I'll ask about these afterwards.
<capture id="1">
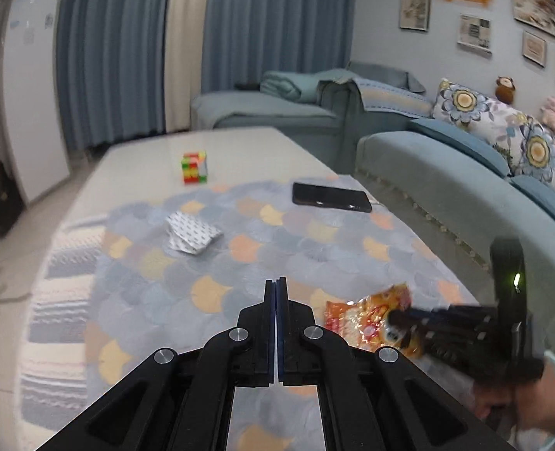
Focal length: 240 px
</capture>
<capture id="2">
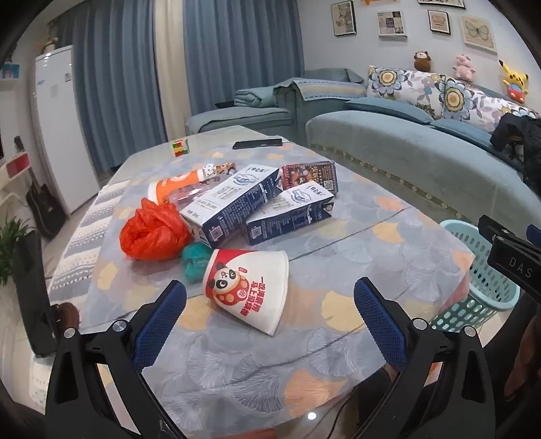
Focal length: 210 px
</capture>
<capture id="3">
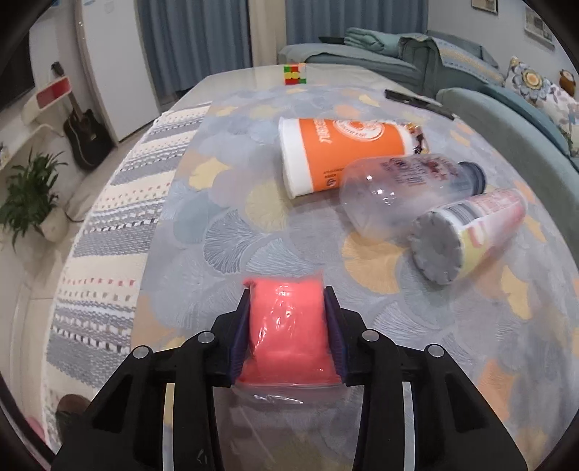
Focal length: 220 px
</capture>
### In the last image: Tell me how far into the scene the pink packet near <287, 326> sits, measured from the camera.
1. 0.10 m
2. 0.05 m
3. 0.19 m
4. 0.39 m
1

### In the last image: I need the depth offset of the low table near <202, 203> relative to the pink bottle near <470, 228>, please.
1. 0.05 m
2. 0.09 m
2

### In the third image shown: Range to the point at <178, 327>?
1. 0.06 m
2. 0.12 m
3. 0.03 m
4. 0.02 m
2

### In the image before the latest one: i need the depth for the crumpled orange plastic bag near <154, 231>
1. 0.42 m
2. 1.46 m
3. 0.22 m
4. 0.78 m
3

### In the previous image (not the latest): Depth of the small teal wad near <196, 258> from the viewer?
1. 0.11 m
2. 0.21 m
2

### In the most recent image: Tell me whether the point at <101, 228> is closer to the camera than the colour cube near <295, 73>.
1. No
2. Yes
2

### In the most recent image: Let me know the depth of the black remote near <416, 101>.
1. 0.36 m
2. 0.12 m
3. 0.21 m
1

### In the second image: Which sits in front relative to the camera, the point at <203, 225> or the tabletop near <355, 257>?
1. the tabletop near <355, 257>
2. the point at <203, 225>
2

